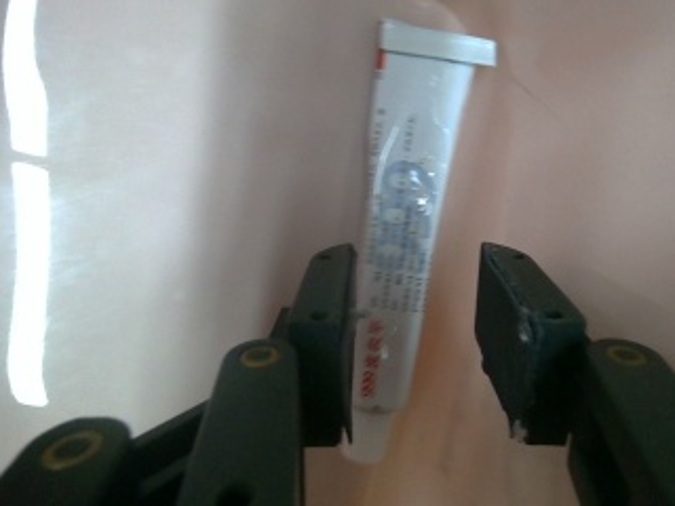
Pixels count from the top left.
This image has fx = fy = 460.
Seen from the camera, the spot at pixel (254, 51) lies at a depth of 0.124 m.
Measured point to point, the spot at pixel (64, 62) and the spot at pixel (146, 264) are 0.051 m apart.
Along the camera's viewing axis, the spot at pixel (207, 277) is 0.130 m out.
